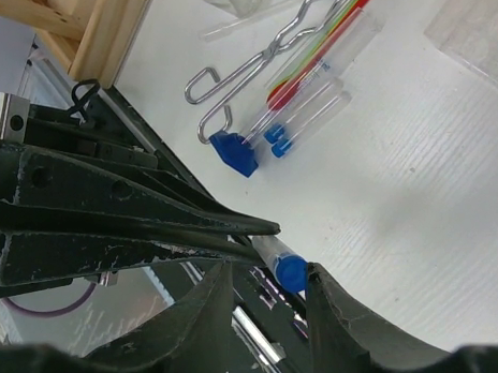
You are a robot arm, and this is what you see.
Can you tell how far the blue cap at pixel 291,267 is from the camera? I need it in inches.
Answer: approx. 6 inches
